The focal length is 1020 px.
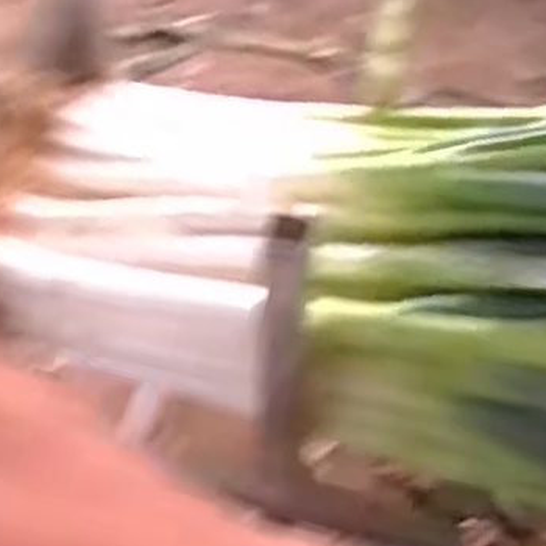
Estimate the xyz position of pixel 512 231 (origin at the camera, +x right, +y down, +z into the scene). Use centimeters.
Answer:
(14.6, -2.5, 61.4)

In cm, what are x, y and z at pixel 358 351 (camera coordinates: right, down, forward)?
(5.0, 4.6, 59.9)

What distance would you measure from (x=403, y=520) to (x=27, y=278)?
0.29 meters

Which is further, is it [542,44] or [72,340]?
[542,44]

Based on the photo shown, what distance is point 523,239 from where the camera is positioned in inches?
23.90

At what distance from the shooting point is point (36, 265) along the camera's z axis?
65.0 centimetres

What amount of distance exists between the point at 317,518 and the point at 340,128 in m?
0.28

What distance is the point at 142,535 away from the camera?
4.66 inches

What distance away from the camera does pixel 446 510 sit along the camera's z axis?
67.2 centimetres

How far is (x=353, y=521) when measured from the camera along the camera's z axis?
0.66m

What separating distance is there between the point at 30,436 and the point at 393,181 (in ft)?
1.78

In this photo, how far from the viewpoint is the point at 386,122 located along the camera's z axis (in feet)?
2.46

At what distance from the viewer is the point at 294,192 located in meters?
0.67

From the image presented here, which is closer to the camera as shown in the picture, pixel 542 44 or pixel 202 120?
pixel 202 120

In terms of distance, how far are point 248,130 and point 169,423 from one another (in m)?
0.27

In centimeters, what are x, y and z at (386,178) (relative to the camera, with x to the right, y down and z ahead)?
(7.3, -6.1, 64.9)

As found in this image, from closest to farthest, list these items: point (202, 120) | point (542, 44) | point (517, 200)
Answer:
point (517, 200) → point (202, 120) → point (542, 44)

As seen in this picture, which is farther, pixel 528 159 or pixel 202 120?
pixel 202 120

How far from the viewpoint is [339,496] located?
66.7 cm

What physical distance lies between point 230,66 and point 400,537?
657 millimetres

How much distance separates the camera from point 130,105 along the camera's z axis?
75.1 centimetres

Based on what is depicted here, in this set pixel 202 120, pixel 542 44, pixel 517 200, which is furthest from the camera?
pixel 542 44

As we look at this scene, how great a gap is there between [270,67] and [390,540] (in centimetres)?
63.8
